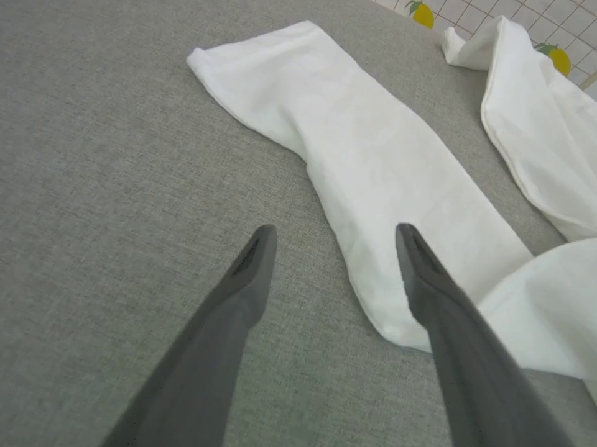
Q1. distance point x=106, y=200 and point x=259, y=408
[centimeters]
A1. 10.9 cm

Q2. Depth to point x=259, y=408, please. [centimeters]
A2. 11.8 cm

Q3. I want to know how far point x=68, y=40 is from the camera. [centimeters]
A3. 18.3 cm

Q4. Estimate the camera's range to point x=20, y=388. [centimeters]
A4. 11.0 cm

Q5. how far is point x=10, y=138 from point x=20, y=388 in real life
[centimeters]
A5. 11.5 cm

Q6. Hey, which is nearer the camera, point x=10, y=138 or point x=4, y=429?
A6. point x=4, y=429

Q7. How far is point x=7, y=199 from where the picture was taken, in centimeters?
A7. 13.8 cm

